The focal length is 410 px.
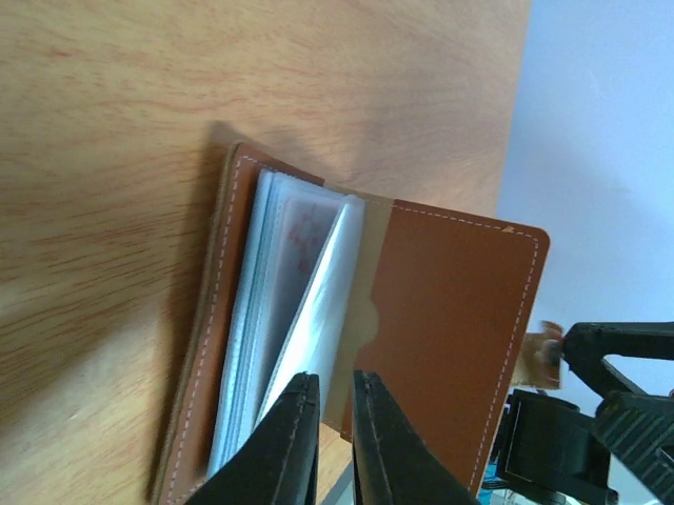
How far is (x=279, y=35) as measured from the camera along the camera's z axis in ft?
0.398

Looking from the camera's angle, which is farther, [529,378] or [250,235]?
[529,378]

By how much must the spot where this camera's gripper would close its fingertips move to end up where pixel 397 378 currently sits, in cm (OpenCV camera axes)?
(2.4, 1.5, 6.1)

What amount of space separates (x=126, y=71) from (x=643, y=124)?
637mm

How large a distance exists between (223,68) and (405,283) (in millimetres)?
96

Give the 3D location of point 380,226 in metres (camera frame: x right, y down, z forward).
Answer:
(0.018, -0.009, 0.160)

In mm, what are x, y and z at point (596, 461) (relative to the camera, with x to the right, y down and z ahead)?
(215, 173, 333)

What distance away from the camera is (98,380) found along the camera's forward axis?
0.300 ft

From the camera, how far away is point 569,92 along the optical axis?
55.2cm

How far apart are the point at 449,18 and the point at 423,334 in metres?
0.205

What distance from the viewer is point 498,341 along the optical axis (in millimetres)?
143

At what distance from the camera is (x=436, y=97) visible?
0.856 feet

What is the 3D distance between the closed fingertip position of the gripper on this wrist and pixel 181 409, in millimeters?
45

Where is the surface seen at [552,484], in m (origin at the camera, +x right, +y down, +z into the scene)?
(0.180, 0.193, 0.336)

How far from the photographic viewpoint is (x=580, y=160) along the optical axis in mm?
566

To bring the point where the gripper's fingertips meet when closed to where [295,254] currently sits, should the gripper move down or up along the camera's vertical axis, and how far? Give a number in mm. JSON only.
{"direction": "up", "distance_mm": 32}

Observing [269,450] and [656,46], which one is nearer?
[269,450]

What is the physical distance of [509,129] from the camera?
0.553 m

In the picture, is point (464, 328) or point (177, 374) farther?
point (464, 328)

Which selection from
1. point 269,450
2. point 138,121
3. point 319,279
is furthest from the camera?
point 319,279

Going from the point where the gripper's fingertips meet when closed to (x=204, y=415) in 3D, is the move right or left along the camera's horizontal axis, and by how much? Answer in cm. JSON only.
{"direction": "left", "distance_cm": 3.7}

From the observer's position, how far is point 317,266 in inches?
5.17

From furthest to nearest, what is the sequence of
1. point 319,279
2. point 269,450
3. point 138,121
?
point 319,279 → point 138,121 → point 269,450

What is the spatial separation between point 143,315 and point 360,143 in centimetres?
11.8

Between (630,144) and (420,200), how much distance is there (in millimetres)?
439

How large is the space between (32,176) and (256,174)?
5.4 cm

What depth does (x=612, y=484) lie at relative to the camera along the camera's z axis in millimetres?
334
